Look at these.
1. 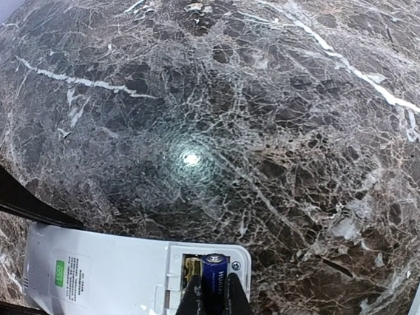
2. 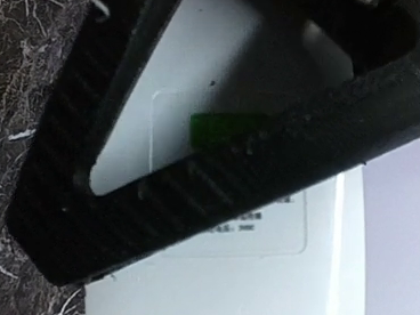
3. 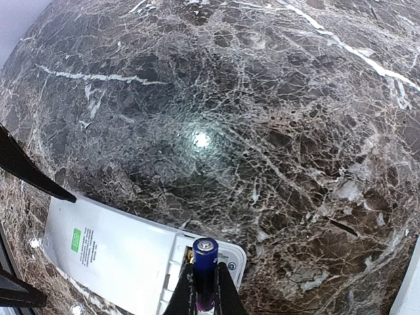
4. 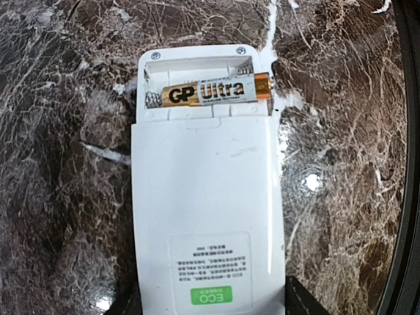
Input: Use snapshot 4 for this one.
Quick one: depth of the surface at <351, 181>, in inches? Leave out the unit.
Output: 4.7
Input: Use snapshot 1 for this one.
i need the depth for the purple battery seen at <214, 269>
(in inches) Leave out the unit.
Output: 3.5
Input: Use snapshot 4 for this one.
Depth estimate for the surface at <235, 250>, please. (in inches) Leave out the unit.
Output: 3.3
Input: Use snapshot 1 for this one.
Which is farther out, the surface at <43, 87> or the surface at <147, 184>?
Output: surface at <43, 87>
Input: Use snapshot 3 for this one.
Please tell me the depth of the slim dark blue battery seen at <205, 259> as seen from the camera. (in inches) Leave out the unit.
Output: 3.2
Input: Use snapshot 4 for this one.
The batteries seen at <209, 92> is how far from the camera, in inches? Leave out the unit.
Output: 3.7
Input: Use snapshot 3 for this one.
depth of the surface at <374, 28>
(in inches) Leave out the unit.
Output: 4.5
